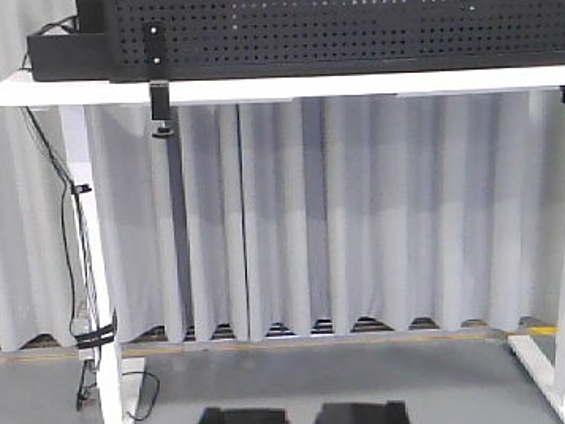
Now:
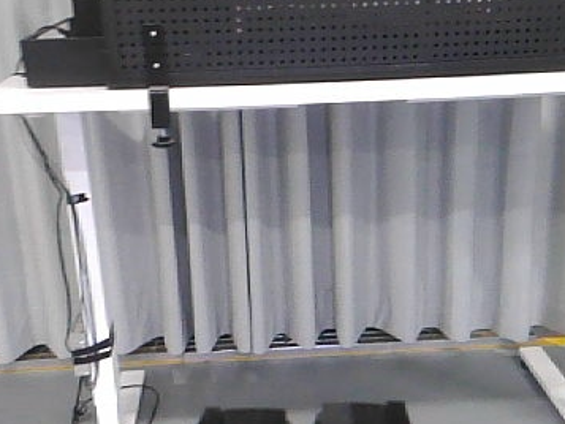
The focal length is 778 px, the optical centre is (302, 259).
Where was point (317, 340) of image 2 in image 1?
[312, 329]
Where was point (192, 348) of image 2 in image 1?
[191, 337]
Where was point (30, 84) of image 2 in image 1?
[36, 78]
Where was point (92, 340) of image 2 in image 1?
[95, 326]
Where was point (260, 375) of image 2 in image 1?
[258, 363]
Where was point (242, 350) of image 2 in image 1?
[240, 339]
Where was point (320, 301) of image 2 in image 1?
[315, 291]
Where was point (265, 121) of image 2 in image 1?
[261, 116]
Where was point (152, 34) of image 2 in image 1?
[152, 30]
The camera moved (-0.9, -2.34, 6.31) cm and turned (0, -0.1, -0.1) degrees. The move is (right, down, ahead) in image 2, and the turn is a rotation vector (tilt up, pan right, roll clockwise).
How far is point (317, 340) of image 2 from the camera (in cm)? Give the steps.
Same point in image 1: (312, 329)
Lens distortion: small
Without the rotation = (312, 329) rotated by (0, 0.1, 0.1) degrees = (313, 329)
Parallax in y = 329 - 340 = -11 px
Pixels from centre = 329 - 259 = 70 px
Depth = (focal length * move down - pixels from centre * move ahead) / parallax = (778 * (-2.34) - 70 * 6.31) / (-11) = (-1820.52 - 441.7) / (-11) = -2262.22 / (-11) = 205.7 cm
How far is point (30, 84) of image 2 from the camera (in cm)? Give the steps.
Same point in image 1: (36, 78)
Lens distortion: small
Without the rotation = (36, 78) rotated by (0, 0.1, 0.1) degrees = (38, 78)
Parallax in x = 38 - 30 = 8 px, too small to triangulate
Depth by eye ~ 117.7 cm
